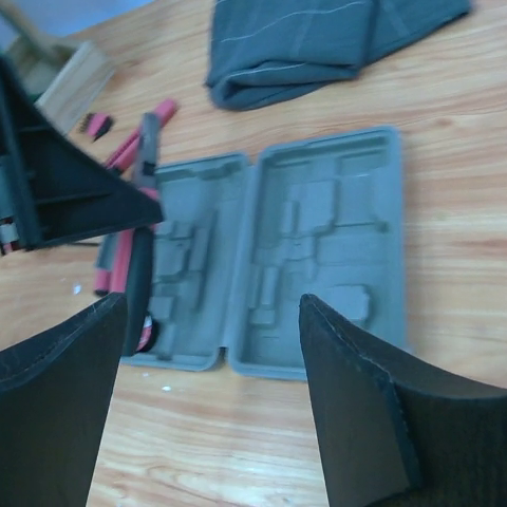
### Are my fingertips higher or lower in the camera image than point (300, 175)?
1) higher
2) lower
2

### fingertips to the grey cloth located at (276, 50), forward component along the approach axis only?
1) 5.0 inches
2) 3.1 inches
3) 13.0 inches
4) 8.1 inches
3

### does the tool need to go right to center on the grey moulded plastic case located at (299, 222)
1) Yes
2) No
1

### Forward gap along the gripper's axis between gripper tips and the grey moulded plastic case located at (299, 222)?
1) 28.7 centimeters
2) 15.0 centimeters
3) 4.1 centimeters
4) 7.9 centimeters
2

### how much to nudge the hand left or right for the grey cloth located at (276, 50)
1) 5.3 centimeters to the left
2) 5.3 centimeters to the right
2

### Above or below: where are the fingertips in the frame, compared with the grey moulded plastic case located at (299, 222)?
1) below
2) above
1

